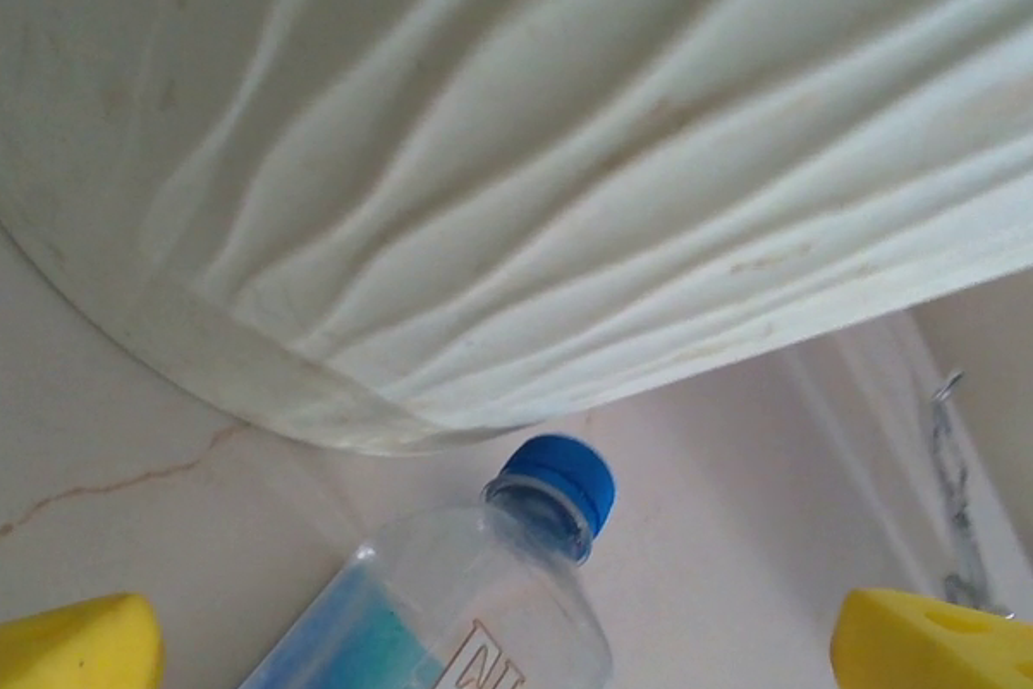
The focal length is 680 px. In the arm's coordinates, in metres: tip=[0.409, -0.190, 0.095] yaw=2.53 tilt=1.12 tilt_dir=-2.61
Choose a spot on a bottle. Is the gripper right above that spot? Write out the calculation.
Bottle: at (446, 665)
Where the gripper would land: (379, 651)
Gap right in the picture ≈ 0.010 m
Gap up in the picture ≈ -0.002 m
Picture right, in the arm's axes = (cos(yaw), sin(yaw)) = (cos(2.53), sin(2.53)) = (-0.819, 0.574)
Picture up, in the arm's axes = (-sin(yaw), cos(yaw)) = (-0.574, -0.819)
Move = gap right * picture right + gap up * picture up = 0.010 * (-0.819, 0.574) + (-0.002) * (-0.574, -0.819) = (-0.007, 0.007) m
Goal = tip + move = (0.409, -0.190) + (-0.007, 0.007) = (0.402, -0.183) m
Distance to move = sqrt((-0.007)^2 + 0.007^2) = 0.010 m
Lined up (within 0.02 m)? 0.010 < 0.02, so yes
